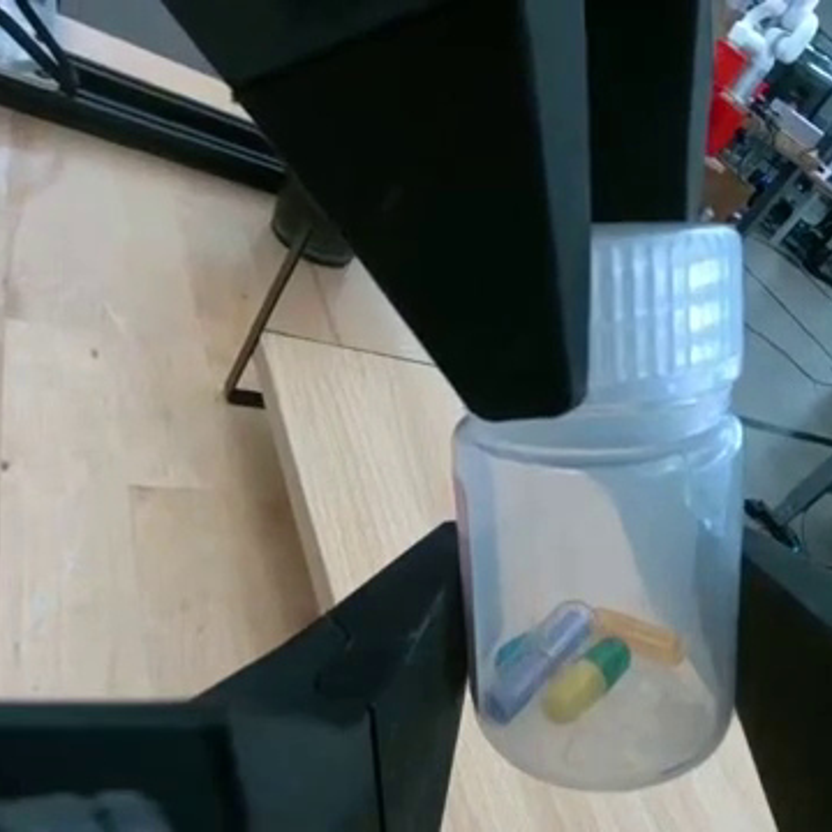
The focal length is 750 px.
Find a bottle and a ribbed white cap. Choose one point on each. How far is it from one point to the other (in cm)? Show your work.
Bottle: pixel (595, 488), depth ≈ 7.8 cm
Ribbed white cap: pixel (666, 266), depth ≈ 7.4 cm
Offset in the image plane ≈ 2.3 cm
Depth offset = 7.8 − 7.4 = 0.4 cm
Total distance = √(offset in the image plane² + depth offset²) = √(2.3² + 0.4²) = 2.3 cm
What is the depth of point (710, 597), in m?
0.09
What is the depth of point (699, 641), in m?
0.09
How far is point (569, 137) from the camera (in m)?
0.06
